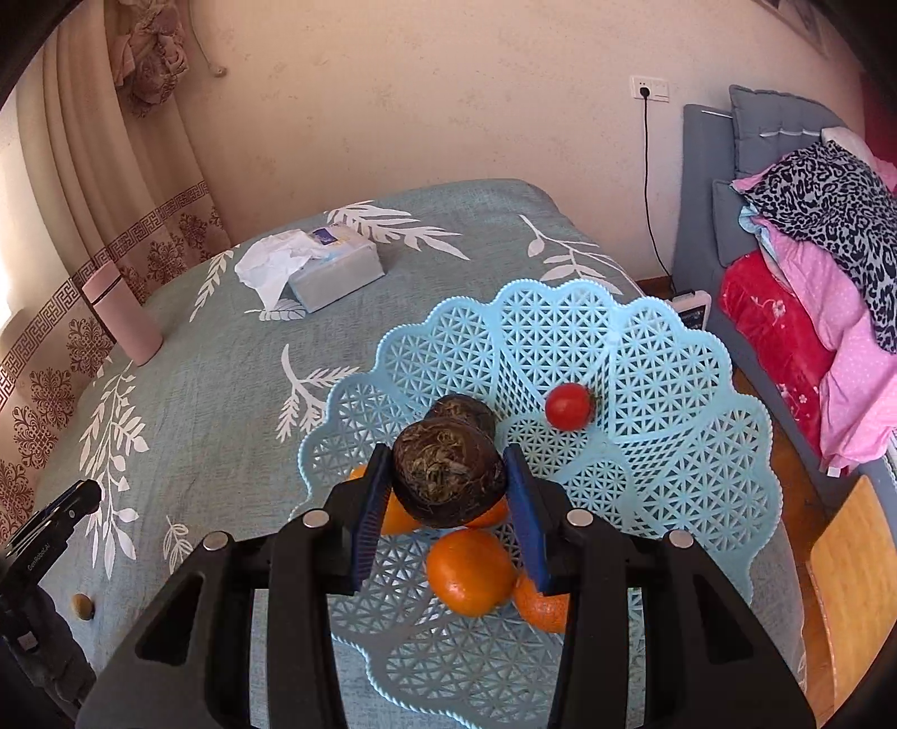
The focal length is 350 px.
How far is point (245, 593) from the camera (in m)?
0.057
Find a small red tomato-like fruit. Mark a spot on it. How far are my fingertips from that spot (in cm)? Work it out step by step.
Where the fingertips would meet: at (447, 462), depth ≈ 12.9 cm
Small red tomato-like fruit: at (569, 407), depth ≈ 17.2 cm
Forward = object depth - fingertip depth = 17.2 - 12.9 = 4.3 cm
Right of the fingertips ≈ 6.5 cm
Down from the fingertips ≈ -1.6 cm
Straight-line distance = sqrt(forward^2 + right^2 + down^2) = sqrt(4.3^2 + 6.5^2 + (-1.6)^2) = 8.0 cm
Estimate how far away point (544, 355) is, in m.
0.202
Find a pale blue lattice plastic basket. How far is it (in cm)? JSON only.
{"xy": [662, 393], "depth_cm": 15.6}
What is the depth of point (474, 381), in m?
0.209
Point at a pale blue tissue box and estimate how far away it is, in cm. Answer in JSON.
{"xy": [337, 272], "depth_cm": 32.4}
